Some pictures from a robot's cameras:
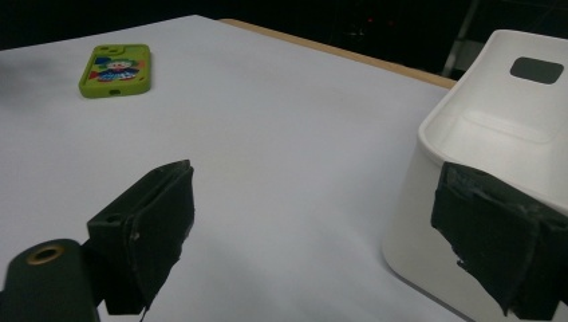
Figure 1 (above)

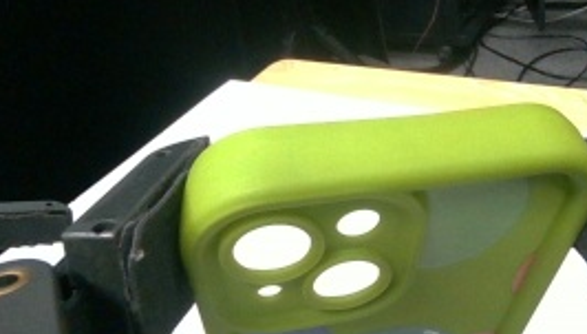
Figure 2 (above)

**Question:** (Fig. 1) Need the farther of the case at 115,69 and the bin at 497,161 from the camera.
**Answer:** case

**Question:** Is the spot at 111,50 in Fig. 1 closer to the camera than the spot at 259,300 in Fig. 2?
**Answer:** No.

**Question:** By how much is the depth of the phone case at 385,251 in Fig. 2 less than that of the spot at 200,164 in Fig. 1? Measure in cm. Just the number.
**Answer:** 17.4

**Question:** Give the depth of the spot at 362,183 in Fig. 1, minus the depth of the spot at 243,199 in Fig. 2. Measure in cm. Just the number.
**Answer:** 17.8

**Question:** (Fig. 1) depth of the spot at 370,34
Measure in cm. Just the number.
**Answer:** 181.8

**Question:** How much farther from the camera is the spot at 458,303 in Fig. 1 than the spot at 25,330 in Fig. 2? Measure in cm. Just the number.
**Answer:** 10.4

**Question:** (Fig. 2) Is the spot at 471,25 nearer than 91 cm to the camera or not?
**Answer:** No.

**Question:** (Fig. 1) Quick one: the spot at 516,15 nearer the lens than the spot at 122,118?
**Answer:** No.

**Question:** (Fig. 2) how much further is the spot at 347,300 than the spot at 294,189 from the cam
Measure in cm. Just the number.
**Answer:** 2.0

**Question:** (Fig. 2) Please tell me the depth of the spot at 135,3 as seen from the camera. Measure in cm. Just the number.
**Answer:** 120.7

